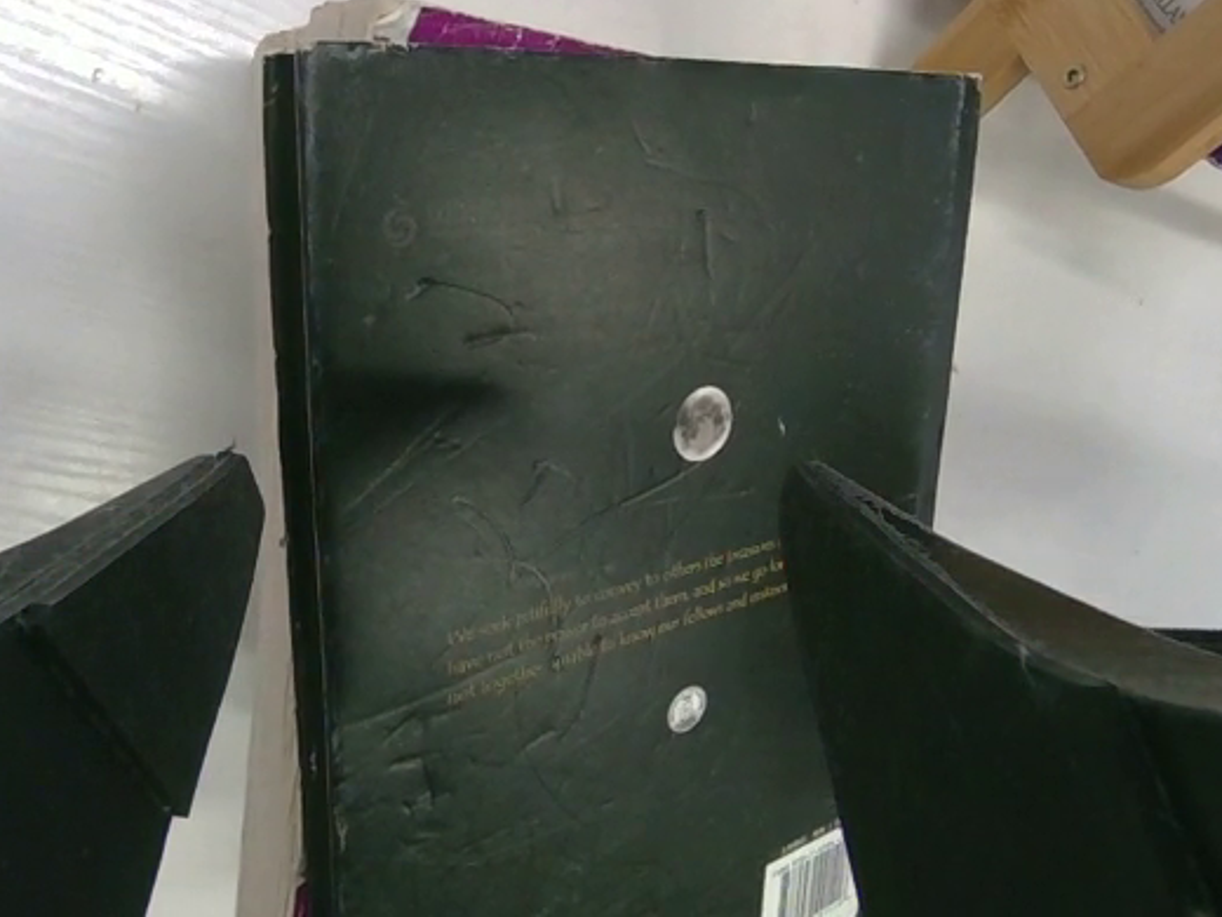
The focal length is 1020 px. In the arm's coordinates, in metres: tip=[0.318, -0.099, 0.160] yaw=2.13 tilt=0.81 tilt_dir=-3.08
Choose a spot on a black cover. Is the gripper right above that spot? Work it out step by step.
Black cover: pixel (586, 236)
Going straight down, the gripper lands at: (482, 455)
Gap right in the picture: about 0.018 m
Gap up in the picture: about 0.033 m
Picture right, in the arm's axes = (cos(yaw), sin(yaw)) = (cos(2.13), sin(2.13)) = (-0.531, 0.848)
Picture up, in the arm's axes = (-sin(yaw), cos(yaw)) = (-0.848, -0.531)
Move = gap right * picture right + gap up * picture up = 0.018 * (-0.531, 0.848) + 0.033 * (-0.848, -0.531) = (-0.038, -0.002) m
Goal = tip + move = (0.318, -0.099) + (-0.038, -0.002) = (0.280, -0.101) m
Length of the move = sqrt((-0.038)^2 + (-0.002)^2) = 0.038 m
Lined up (within 0.02 m)? 0.038 >= 0.02, so no
